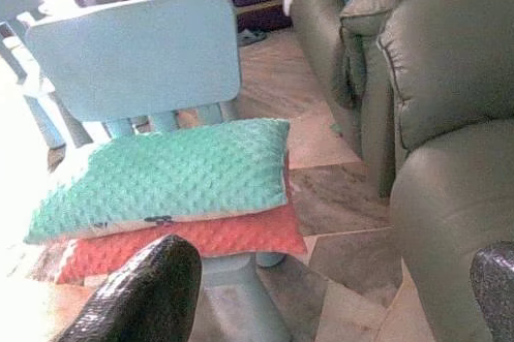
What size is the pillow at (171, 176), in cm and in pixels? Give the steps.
True size ≈ 42.6 cm
Edge pixels: (44, 196), (283, 160)
Size in the image = √((283 − 44)² + (196 − 160)²) = 242 px
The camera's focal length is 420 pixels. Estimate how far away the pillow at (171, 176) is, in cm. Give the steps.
Depth = focal length × true size ÷ size in the image = 420 × 42.6 ÷ 242 = 73.9 cm
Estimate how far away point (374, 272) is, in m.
1.10
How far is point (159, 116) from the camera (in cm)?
86.3
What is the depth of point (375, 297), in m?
1.04
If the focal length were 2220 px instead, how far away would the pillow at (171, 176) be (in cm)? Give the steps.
Depth = focal length × true size ÷ size in the image = 2220 × 42.6 ÷ 242 = 390.8 cm
